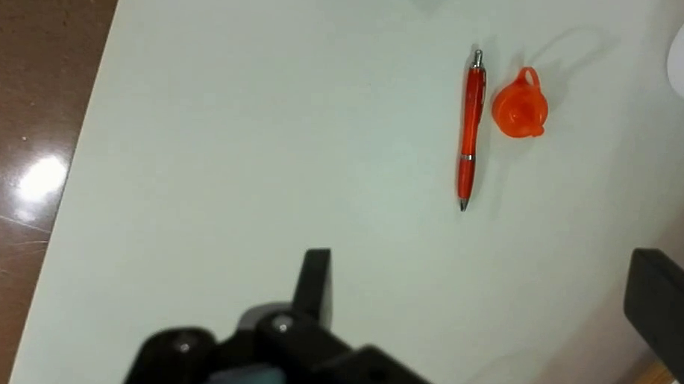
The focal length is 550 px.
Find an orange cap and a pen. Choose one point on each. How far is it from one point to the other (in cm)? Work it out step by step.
Orange cap: at (520, 109), depth ≈ 42.3 cm
Pen: at (471, 127), depth ≈ 43.2 cm
Gap across the image ≈ 3.8 cm
Depth gap = 43.2 - 42.3 = 0.9 cm
Distance = √(gap across the image² + depth gap²) = √(3.8² + 0.9²) = 3.9 cm
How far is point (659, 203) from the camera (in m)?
0.500
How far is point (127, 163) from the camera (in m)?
0.428
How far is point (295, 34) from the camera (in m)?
0.392
